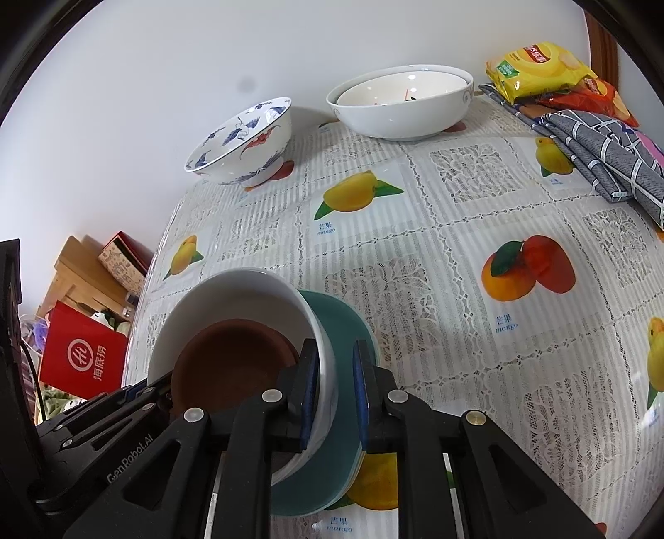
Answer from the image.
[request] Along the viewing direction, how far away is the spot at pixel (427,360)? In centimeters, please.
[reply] That's 14.9 centimeters.
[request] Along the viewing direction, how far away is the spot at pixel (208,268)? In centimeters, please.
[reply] That's 27.1 centimeters.
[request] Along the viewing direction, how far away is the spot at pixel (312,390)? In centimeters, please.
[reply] That's 8.4 centimeters.
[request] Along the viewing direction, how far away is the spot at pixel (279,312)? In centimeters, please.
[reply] That's 13.9 centimeters.
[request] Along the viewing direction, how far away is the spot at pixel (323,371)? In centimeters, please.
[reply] That's 9.5 centimeters.
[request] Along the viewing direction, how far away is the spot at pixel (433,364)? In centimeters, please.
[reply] That's 14.6 centimeters.
